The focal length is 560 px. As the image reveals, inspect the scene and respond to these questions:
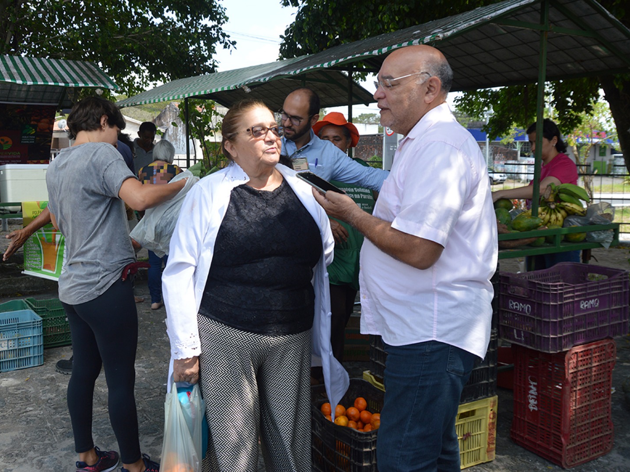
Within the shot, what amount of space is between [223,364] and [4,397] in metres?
2.82

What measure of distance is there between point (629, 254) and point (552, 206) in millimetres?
7747

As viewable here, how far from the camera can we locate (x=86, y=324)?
2.94 metres

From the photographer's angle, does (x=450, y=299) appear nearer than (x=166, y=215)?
Yes

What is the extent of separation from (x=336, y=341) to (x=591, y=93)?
6671 mm

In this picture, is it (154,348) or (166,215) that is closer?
(166,215)

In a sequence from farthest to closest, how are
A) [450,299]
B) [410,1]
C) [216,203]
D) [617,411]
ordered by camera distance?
[410,1], [617,411], [216,203], [450,299]

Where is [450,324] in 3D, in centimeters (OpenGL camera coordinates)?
(46, -30, -191)

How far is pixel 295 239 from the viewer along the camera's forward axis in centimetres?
240

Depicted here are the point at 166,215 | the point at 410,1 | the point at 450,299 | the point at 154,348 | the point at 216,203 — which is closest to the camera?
the point at 450,299

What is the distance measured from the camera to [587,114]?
9.07m

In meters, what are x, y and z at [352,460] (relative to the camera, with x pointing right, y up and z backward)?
(0.18, -1.08, -2.70)

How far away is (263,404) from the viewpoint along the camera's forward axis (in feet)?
8.26

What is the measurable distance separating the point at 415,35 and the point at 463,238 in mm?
2732

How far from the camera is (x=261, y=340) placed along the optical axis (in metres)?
2.35

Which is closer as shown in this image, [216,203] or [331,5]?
[216,203]

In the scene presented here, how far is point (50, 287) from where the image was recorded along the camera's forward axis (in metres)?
7.96

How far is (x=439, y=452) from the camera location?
80.6 inches

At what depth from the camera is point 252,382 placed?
2423 millimetres

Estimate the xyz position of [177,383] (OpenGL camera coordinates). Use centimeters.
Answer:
(-59, -63, -241)

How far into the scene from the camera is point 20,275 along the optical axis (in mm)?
7911

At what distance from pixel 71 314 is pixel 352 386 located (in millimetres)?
1604

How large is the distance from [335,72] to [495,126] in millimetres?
3837
